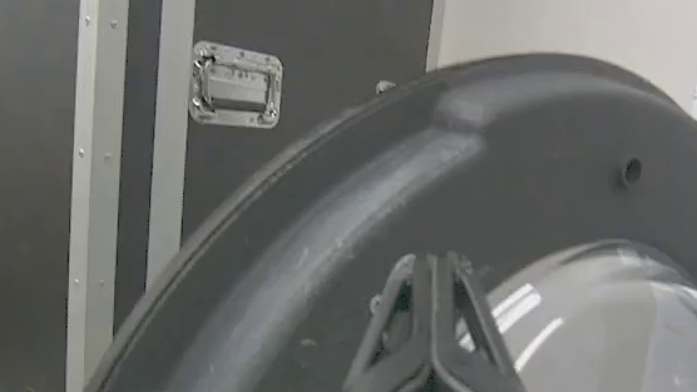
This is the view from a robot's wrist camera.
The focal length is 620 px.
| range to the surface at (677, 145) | 0.295 m |
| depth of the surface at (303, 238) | 0.221 m |
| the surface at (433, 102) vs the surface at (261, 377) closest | the surface at (261, 377) |
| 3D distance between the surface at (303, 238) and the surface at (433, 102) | 0.073 m |
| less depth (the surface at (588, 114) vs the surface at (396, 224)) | the surface at (396, 224) |
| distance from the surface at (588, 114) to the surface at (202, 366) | 0.190 m |
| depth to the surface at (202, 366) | 0.210 m |
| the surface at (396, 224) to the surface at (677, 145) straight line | 0.177 m |
